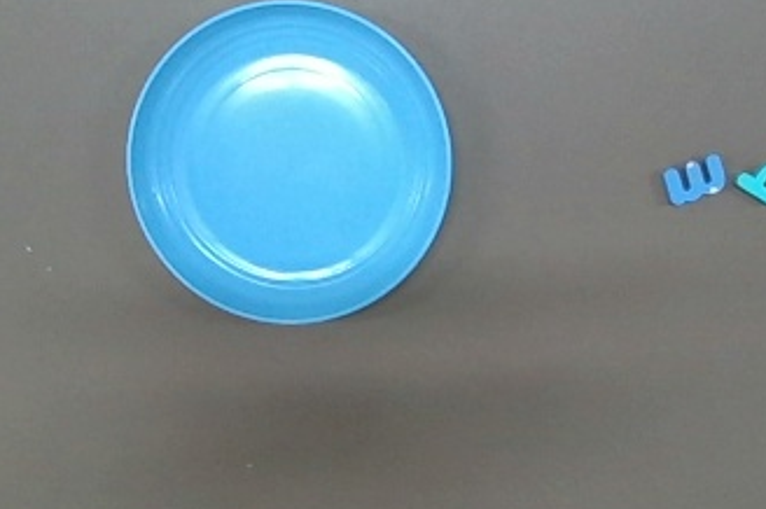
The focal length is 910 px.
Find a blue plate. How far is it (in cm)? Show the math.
Location: (288, 127)
Edge pixels: (129, 162), (451, 162)
Apparent size = 451 − 129 = 322 px
Real size ≈ 19.6 cm
Depth = focal length × real size ÷ apparent size = 910 × 19.6 ÷ 322 = 55.4 cm
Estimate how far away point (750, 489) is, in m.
0.600
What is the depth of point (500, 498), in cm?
60.2
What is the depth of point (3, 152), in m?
0.575
